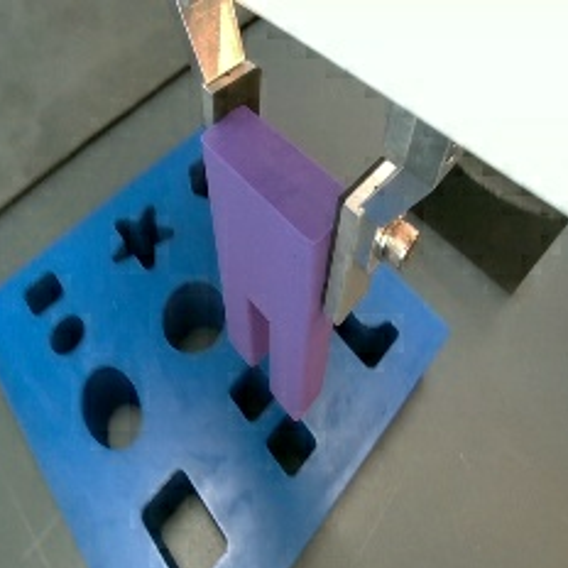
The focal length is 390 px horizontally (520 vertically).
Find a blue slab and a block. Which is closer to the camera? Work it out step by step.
Blue slab: at (265, 515), depth: about 20.7 cm
Block: at (275, 209), depth: about 12.7 cm
Compare the depths: 12.7 < 20.7
Answer: block
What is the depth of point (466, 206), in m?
0.314
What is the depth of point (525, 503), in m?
0.257
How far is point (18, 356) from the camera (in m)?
0.242
